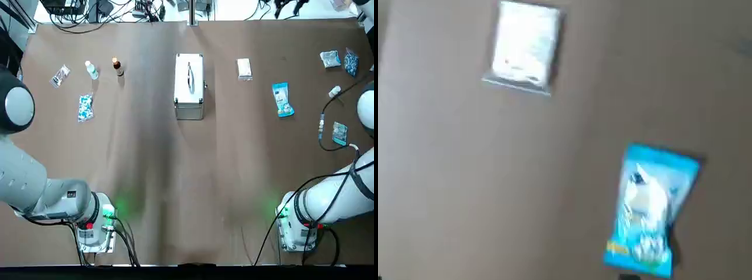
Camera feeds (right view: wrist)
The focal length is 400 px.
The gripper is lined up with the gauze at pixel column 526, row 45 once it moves one centimetre right and thirteen centimetres up.
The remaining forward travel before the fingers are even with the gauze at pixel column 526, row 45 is thirty-eight centimetres.
